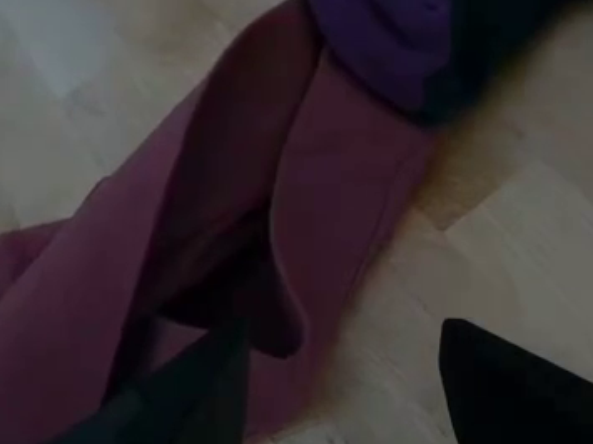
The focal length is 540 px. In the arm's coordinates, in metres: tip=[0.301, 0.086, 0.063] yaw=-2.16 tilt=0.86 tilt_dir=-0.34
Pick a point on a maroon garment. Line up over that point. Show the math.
Maroon garment: at (238, 224)
Where the gripper would land: (388, 402)
Gap right in the image ≈ -0.038 m
Gap up in the image ≈ 0.050 m
Image right, in the arm's axes = (cos(yaw), sin(yaw)) = (cos(-2.16), sin(-2.16)) = (-0.556, -0.831)
Image up, in the arm's axes = (-sin(yaw), cos(yaw)) = (0.831, -0.556)
Move = gap right × image right + gap up × image up = -0.038 × (-0.556, -0.831) + 0.050 × (0.831, -0.556) = (0.063, 0.004) m
Goal = tip + move = (0.301, 0.086) + (0.063, 0.004) = (0.364, 0.090) m
Distance to move = √(0.063² + 0.004²) = 0.063 m
Lined up before moving (within 0.02 m)? 0.063 ≥ 0.02, so no
